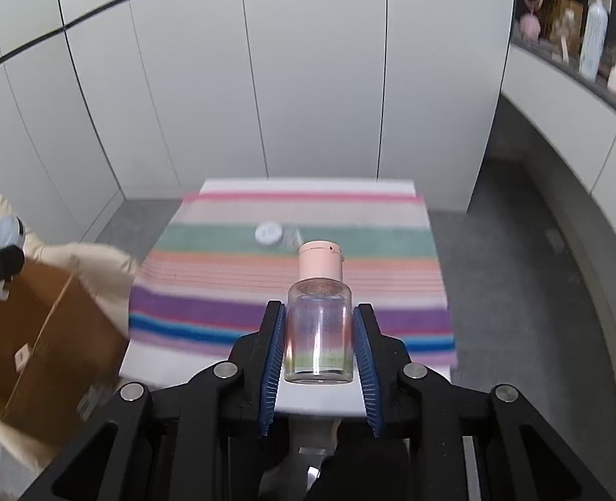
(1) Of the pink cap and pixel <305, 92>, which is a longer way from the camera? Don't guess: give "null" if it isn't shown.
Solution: pixel <305, 92>
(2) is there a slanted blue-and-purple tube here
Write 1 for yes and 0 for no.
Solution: 0
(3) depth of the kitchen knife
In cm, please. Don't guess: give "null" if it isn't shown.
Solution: null
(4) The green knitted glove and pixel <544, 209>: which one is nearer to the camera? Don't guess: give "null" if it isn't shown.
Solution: null
